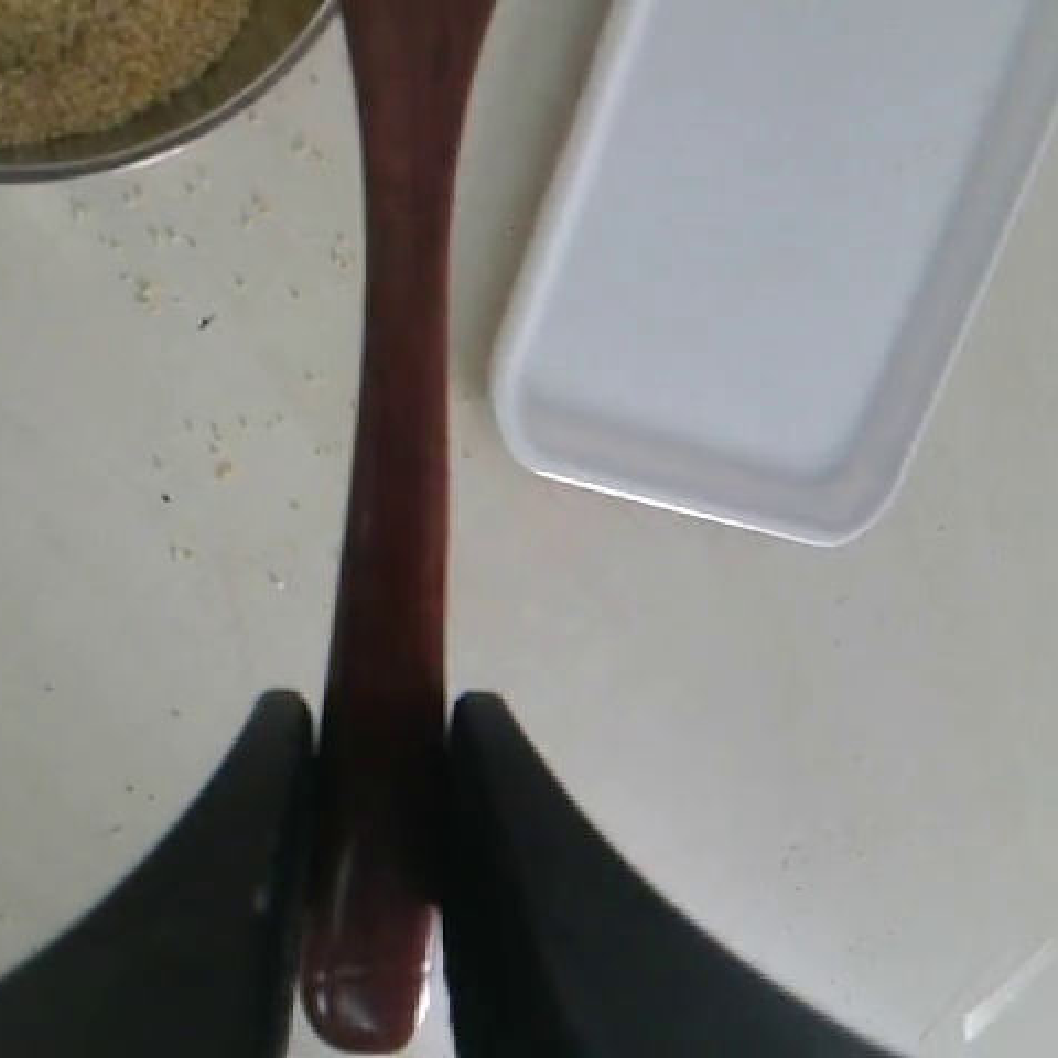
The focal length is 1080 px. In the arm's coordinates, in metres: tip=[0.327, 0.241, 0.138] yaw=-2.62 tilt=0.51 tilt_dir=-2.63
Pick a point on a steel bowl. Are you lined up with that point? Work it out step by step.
Steel bowl: at (281, 31)
Where the gripper would land: (46, 414)
Offset right in the image ≈ 0.030 m
Offset up in the image ≈ 0.078 m
Image right, in the arm's axes = (cos(yaw), sin(yaw)) = (cos(-2.62), sin(-2.62)) = (-0.867, -0.498)
Image up, in the arm's axes = (-sin(yaw), cos(yaw)) = (0.498, -0.867)
Move = offset right × image right + offset up × image up = 0.030 × (-0.867, -0.498) + 0.078 × (0.498, -0.867) = (0.013, -0.083) m
New position = tip + move = (0.327, 0.241) + (0.013, -0.083) = (0.340, 0.158) m
Distance to move = √(0.013² + (-0.083)²) = 0.084 m
Lined up (within 0.02 m)? 0.084 ≥ 0.02, so no
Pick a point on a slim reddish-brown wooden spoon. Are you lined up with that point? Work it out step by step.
Slim reddish-brown wooden spoon: at (413, 45)
Where the gripper would land: (46, 414)
Offset right in the image ≈ 0.007 m
Offset up in the image ≈ 0.074 m
Image right, in the arm's axes = (cos(yaw), sin(yaw)) = (cos(-2.62), sin(-2.62)) = (-0.867, -0.498)
Image up, in the arm's axes = (-sin(yaw), cos(yaw)) = (0.498, -0.867)
Move = offset right × image right + offset up × image up = 0.007 × (-0.867, -0.498) + 0.074 × (0.498, -0.867) = (0.031, -0.068) m
New position = tip + move = (0.327, 0.241) + (0.031, -0.068) = (0.358, 0.173) m
Distance to move = √(0.031² + (-0.068)²) = 0.075 m
Lined up (within 0.02 m)? 0.075 ≥ 0.02, so no
